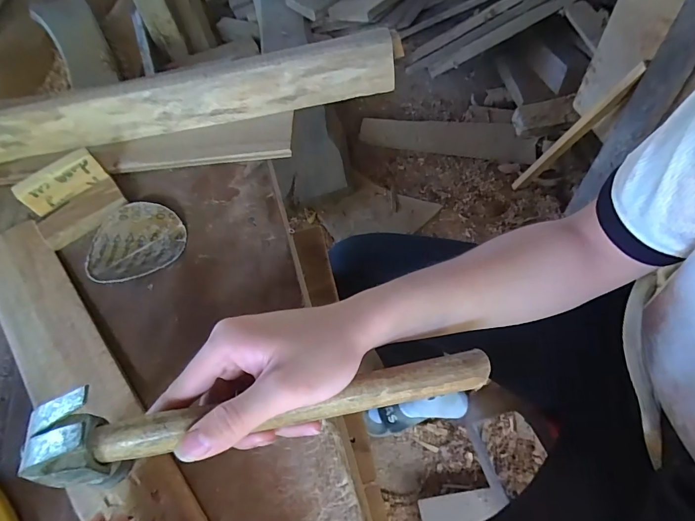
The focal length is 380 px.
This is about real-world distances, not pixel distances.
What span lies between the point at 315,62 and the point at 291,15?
1681 mm

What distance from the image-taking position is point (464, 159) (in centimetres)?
134.4

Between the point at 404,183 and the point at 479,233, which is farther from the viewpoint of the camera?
the point at 404,183

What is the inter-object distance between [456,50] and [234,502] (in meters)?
1.580

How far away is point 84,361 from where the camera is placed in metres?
0.307

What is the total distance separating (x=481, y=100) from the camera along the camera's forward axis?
1.446 meters

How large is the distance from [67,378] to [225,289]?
0.135m

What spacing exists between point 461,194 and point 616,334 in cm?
84.4

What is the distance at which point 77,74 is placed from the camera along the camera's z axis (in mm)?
1654

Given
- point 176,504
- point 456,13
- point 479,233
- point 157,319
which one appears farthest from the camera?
point 456,13

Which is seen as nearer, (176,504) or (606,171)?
(176,504)

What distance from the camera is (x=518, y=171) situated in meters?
1.286

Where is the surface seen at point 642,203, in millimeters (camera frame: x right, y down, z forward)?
(225, -43, 293)

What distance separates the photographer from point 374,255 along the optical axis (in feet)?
1.843

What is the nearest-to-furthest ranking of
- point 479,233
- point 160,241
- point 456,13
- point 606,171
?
point 160,241 < point 606,171 < point 479,233 < point 456,13

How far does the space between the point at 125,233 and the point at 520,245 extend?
0.376m

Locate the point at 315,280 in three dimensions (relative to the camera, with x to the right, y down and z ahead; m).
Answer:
(-0.037, 0.023, 0.445)

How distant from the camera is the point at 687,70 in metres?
0.694

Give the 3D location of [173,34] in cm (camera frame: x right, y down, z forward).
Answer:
(-86.8, -112.9, 192.0)

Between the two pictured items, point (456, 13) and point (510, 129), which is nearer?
point (510, 129)

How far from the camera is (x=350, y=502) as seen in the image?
24.9 cm

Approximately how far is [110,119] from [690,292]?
56.6cm

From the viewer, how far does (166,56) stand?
201.3 centimetres
